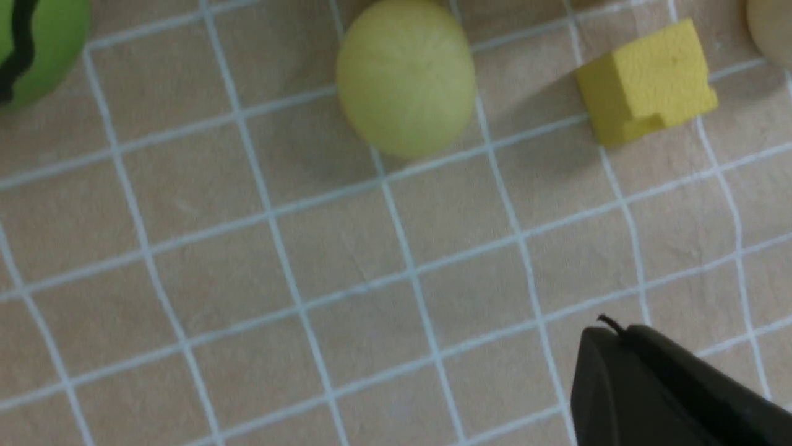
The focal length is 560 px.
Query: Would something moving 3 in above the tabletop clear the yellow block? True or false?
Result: true
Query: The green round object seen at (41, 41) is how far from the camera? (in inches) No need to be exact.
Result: 7
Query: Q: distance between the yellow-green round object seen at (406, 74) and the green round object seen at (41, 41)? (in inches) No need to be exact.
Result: 5
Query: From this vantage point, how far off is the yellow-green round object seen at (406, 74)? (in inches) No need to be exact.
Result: 8
